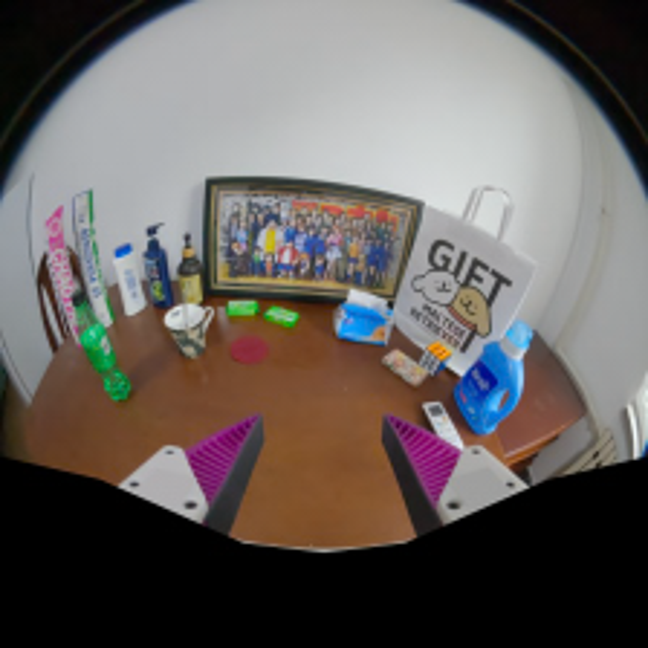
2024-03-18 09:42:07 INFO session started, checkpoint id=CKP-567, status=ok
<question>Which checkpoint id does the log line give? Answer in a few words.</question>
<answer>CKP-567</answer>
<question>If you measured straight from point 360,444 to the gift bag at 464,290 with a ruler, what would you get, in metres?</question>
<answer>0.404 metres.</answer>
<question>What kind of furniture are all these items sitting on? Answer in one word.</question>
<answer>Table</answer>
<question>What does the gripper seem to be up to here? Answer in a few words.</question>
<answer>Hovering open and empty over the table</answer>
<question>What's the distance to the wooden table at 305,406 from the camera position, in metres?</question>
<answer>0.466 metres.</answer>
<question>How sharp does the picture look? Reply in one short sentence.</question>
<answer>The picture is a bit soft and blurry, so small print is hard to read.</answer>
